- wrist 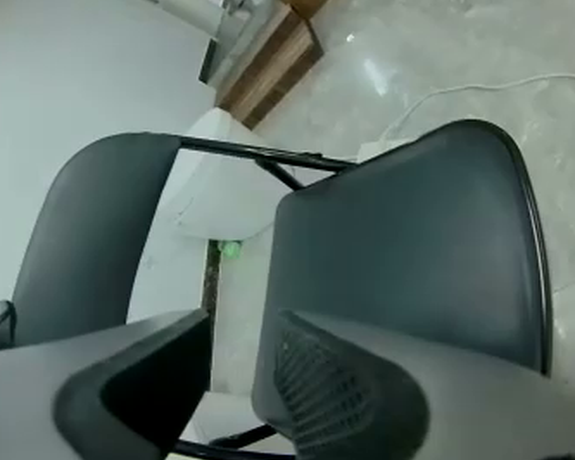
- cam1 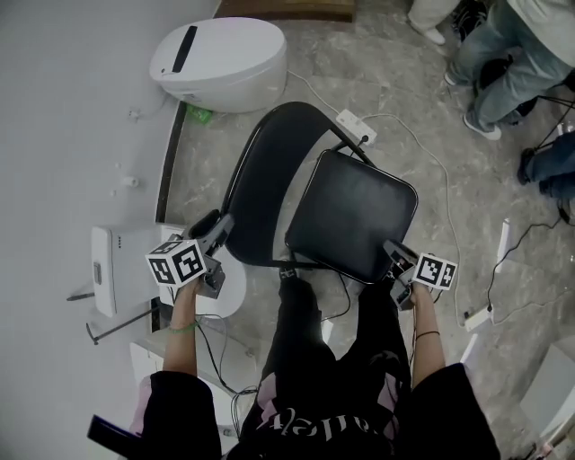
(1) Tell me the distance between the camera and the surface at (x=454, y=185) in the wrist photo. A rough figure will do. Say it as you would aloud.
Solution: twenty-seven centimetres
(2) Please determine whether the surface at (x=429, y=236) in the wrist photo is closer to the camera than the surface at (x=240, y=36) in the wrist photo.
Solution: yep
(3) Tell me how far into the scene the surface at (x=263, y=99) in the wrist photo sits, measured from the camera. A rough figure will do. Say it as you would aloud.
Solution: one hundred forty-eight centimetres
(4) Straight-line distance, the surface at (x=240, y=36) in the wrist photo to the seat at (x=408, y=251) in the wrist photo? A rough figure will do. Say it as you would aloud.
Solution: two hundred eight centimetres
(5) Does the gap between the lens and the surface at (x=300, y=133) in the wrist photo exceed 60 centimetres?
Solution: yep
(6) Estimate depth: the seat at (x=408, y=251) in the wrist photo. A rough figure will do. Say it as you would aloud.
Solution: thirty centimetres
